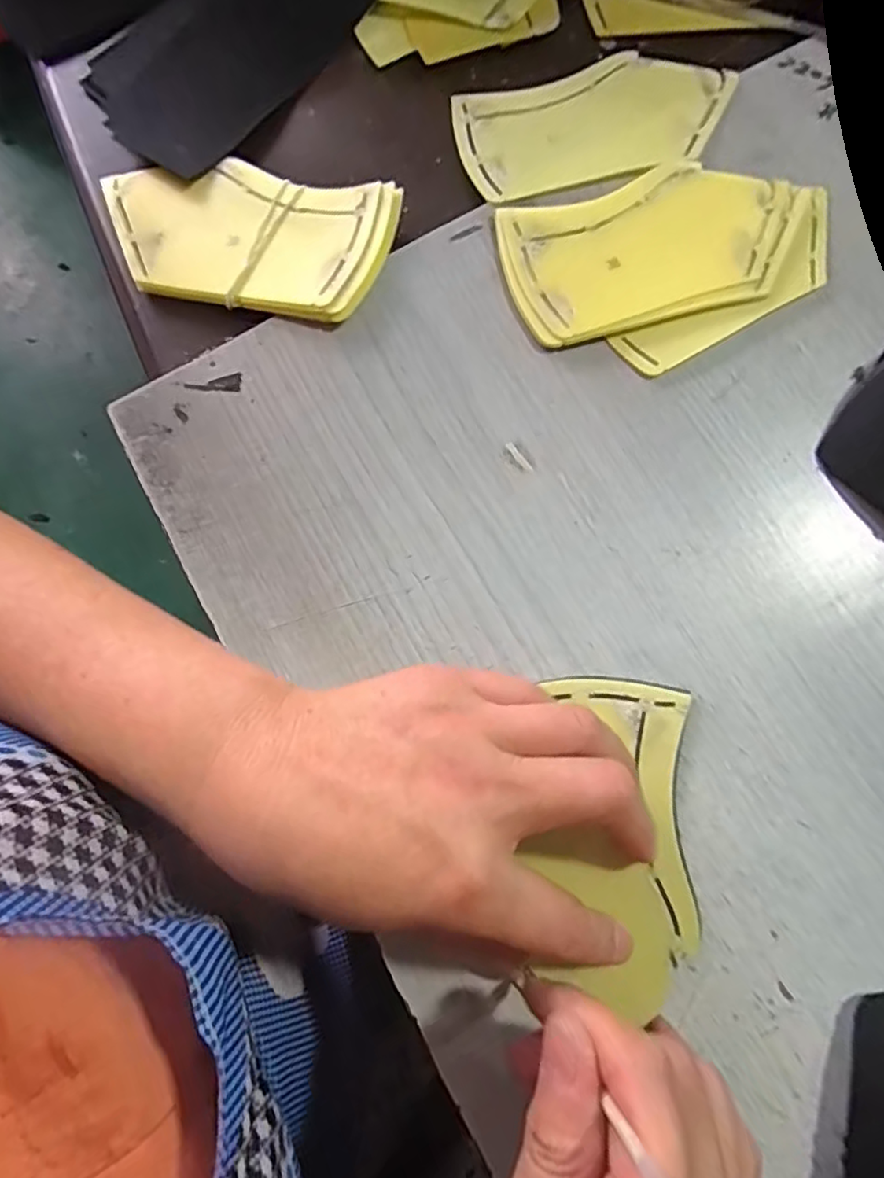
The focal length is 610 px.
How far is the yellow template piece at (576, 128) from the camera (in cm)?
31.5
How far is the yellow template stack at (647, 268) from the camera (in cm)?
29.2
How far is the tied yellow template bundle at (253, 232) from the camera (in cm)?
30.0
